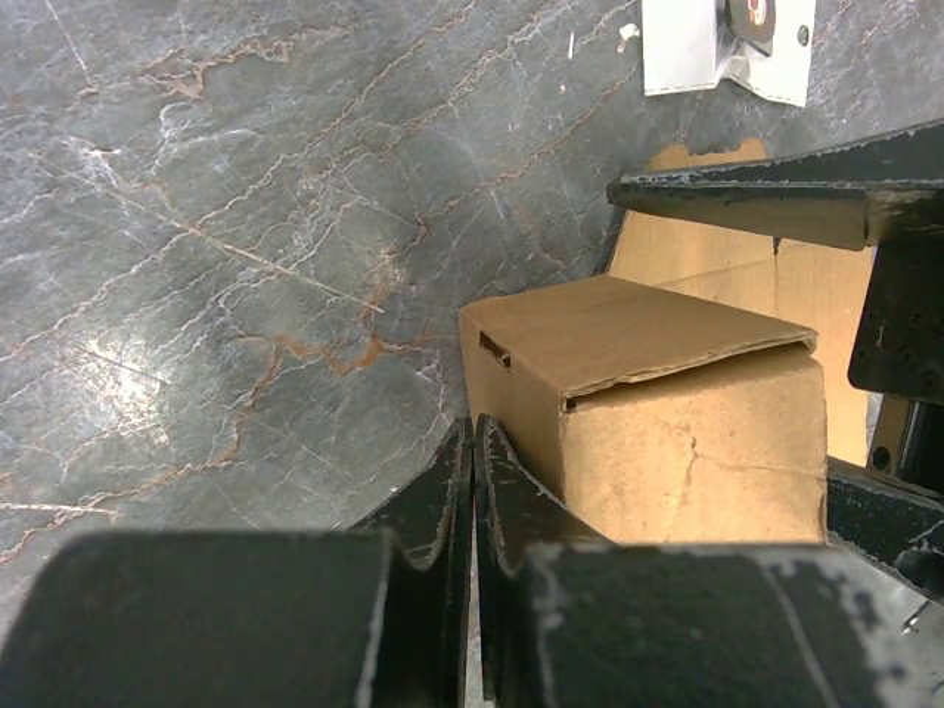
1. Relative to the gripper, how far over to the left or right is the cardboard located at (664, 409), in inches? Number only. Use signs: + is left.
-1.3
